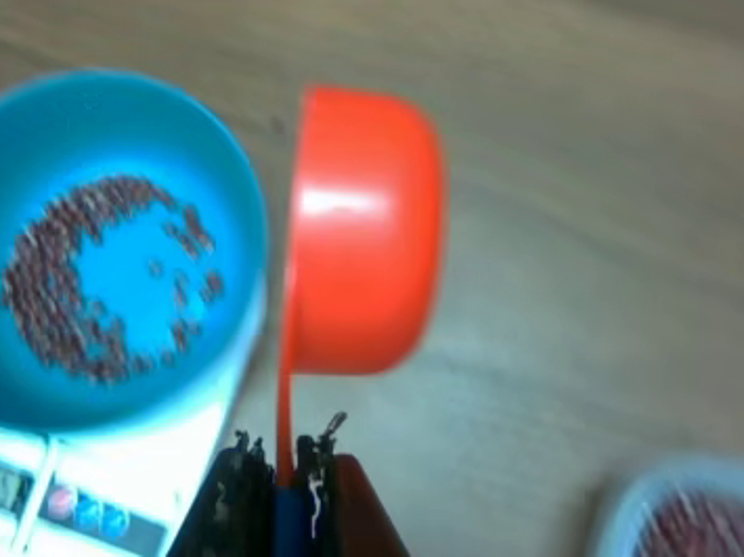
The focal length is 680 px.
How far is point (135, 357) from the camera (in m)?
0.34
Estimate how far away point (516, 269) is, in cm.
38.7
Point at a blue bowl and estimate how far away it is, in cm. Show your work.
Pixel: (86, 126)
Edge pixels: (77, 72), (77, 432)
Span in the image = 432 - 72 = 360 px
Real span: about 16.6 cm
Depth = focal length * real span / span in the image = 680 * 16.6 / 360 = 31.4 cm
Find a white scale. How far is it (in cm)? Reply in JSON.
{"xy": [57, 505], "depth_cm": 33.8}
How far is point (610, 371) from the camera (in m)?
0.37
